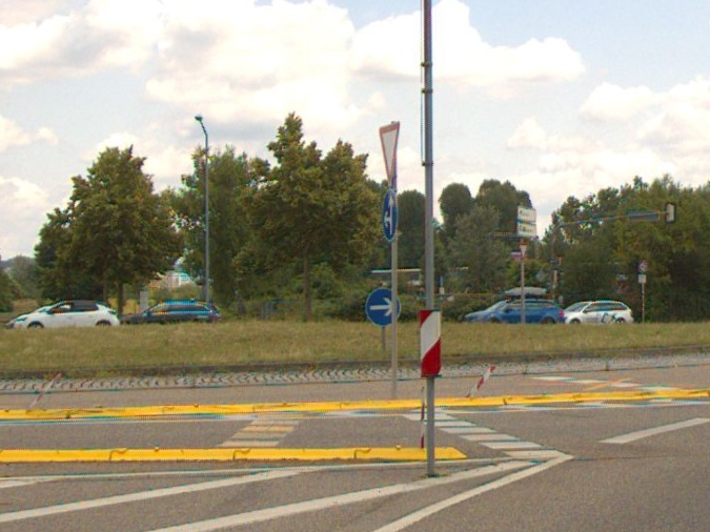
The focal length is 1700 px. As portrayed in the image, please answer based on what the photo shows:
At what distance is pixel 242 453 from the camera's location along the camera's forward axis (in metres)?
14.3

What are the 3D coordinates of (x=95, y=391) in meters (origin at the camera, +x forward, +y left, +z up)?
(22.61, 3.35, -1.56)

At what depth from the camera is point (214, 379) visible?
77.6 feet

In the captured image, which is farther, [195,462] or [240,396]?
[240,396]

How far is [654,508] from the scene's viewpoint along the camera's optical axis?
37.4ft

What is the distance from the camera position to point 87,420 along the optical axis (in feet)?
61.3

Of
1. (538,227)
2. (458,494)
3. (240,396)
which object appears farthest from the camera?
(538,227)

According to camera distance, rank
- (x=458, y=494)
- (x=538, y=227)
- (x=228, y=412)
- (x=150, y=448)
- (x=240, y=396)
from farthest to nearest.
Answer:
(x=538, y=227) → (x=240, y=396) → (x=228, y=412) → (x=150, y=448) → (x=458, y=494)

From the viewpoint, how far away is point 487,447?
1535 centimetres

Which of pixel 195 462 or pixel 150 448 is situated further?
pixel 150 448

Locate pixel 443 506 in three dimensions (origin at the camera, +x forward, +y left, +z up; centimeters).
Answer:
(1155, -60, -155)

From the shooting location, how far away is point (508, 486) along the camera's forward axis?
1265 cm

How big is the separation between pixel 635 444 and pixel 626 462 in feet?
4.44

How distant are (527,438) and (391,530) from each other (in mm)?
5687

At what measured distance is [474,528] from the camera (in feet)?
34.5

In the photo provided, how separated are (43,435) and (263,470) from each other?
3.85 metres

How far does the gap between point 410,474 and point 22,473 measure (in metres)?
3.01

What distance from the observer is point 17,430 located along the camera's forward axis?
17.4 meters

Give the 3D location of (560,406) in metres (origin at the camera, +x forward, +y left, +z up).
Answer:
(19.81, -2.40, -1.57)

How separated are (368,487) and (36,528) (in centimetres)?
282

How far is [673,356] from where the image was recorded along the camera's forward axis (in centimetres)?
2886

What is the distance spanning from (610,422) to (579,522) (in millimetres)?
7016

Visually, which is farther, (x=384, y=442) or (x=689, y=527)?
(x=384, y=442)
